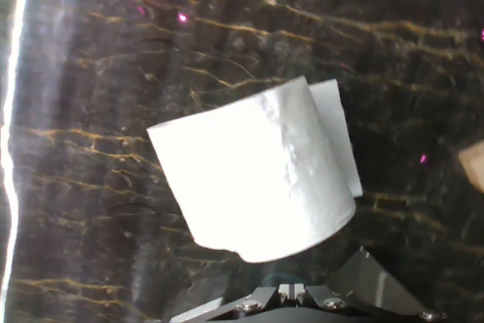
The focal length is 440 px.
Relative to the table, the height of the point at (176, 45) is 0.0 inches.
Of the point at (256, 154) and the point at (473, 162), the point at (256, 154) is higher.
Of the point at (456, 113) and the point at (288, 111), the point at (288, 111) is higher.
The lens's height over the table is 14.5 inches.
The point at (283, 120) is 3.5 inches above the table.
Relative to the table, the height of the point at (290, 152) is 3.6 inches.
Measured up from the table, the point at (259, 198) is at 3.7 inches.
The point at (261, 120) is 3.7 inches above the table.
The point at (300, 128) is 3.3 inches above the table.
